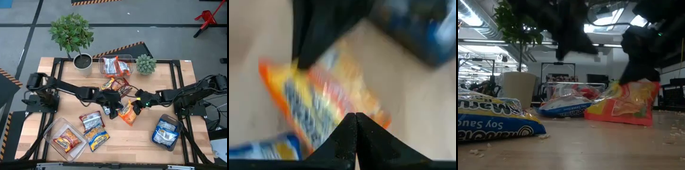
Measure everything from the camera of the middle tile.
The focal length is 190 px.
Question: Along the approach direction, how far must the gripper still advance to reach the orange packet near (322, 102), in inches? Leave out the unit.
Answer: 3.2

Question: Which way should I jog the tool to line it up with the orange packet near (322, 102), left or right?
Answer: left

